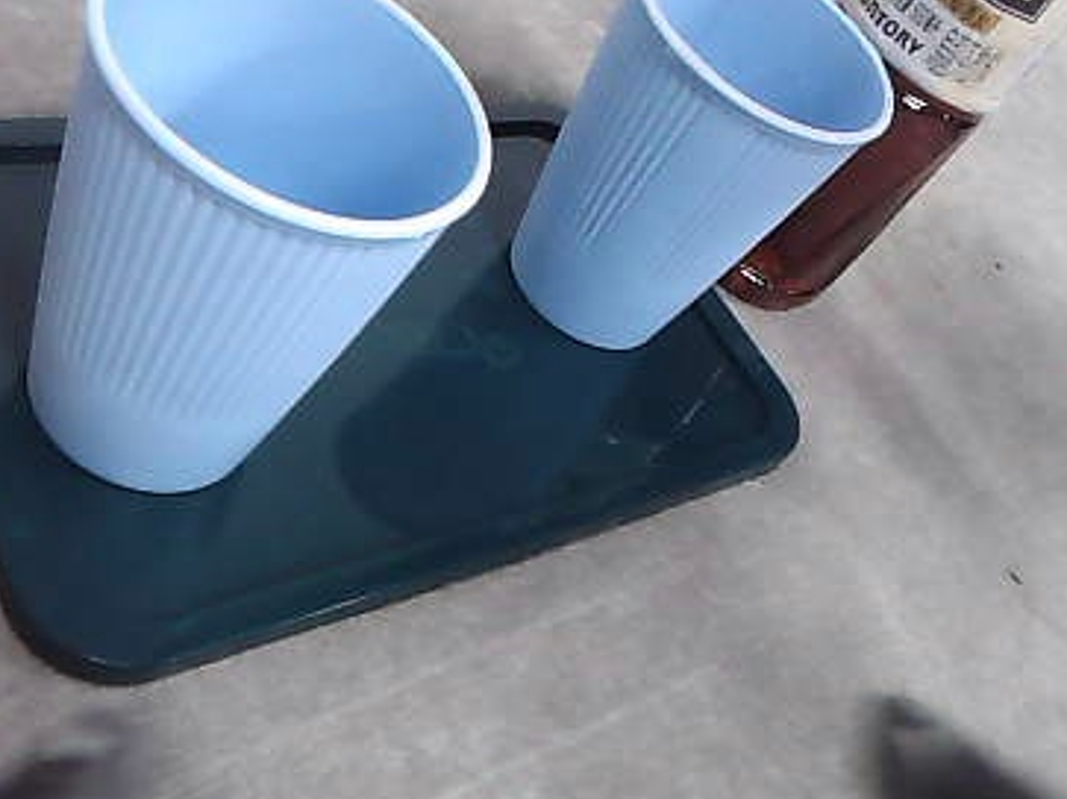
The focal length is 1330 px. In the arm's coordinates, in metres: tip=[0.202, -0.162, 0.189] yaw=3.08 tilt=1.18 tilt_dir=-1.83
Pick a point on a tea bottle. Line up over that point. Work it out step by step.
Tea bottle: at (953, 10)
Where the gripper would land: below the picture
Gap right in the picture: about 0.169 m
Gap up in the picture: about 0.319 m
Picture right, in the arm's axes = (cos(yaw), sin(yaw)) = (cos(3.08), sin(3.08)) = (-0.998, 0.062)
Picture up, in the arm's axes = (-sin(yaw), cos(yaw)) = (-0.062, -0.998)
Move = gap right * picture right + gap up * picture up = 0.169 * (-0.998, 0.062) + 0.319 * (-0.062, -0.998) = (-0.188, -0.308) m
Goal = tip + move = (0.202, -0.162) + (-0.188, -0.308) = (0.014, -0.470) m
Length of the move = sqrt((-0.188)^2 + (-0.308)^2) = 0.361 m
Already lined up (within 0.02 m)? 0.361 >= 0.02, so no
